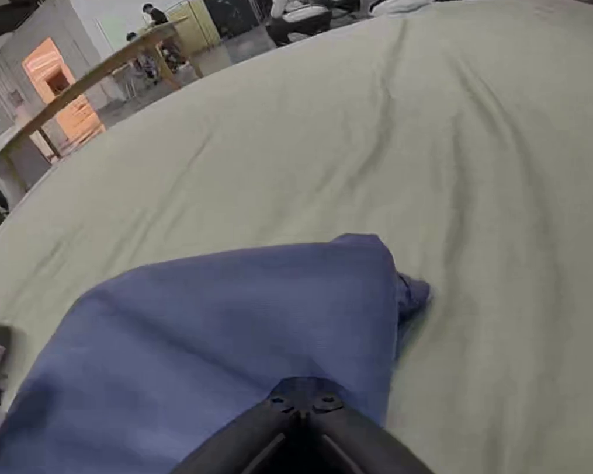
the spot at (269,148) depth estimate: 34.8 centimeters.
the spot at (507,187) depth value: 18.5 centimeters.
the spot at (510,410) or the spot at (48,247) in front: The spot at (510,410).
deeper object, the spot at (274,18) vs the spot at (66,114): The spot at (66,114).
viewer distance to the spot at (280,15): 315.1 centimeters.
